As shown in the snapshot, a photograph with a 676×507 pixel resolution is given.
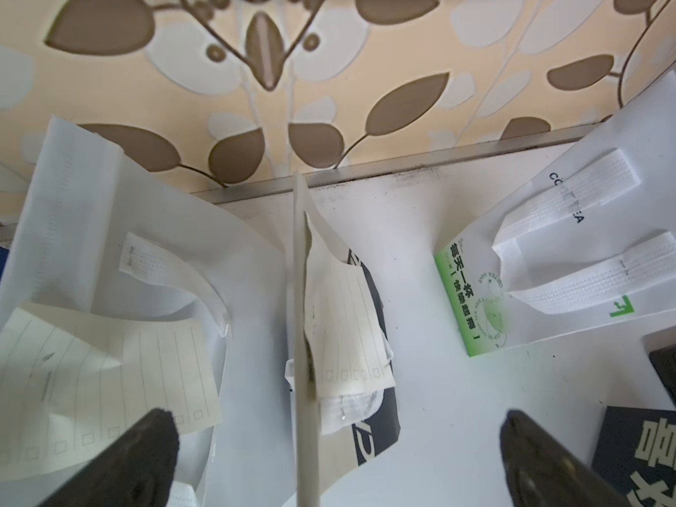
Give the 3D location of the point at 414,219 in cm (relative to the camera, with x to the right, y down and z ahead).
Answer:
(10.3, -4.4, 44.6)

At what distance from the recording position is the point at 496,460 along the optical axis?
1.153 ft

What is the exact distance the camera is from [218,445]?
22.3 cm

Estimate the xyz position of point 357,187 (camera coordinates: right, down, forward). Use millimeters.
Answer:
(27, -87, 455)

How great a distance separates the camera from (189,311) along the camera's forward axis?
232 mm

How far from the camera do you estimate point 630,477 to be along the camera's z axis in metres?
0.31

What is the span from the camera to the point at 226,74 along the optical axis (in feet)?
1.03

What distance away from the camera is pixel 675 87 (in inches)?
7.37

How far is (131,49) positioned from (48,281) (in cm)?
21.2

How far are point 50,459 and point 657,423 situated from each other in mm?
463

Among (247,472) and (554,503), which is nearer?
(554,503)

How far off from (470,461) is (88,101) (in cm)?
50.2

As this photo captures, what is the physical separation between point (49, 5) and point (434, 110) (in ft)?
1.28

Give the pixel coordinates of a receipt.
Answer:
[347,336]

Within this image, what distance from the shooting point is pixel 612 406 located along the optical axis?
14.55 inches

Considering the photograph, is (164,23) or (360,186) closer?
(164,23)

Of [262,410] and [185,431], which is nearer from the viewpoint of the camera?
[185,431]

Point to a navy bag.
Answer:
(383, 428)

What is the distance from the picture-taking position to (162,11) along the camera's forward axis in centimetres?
25.2
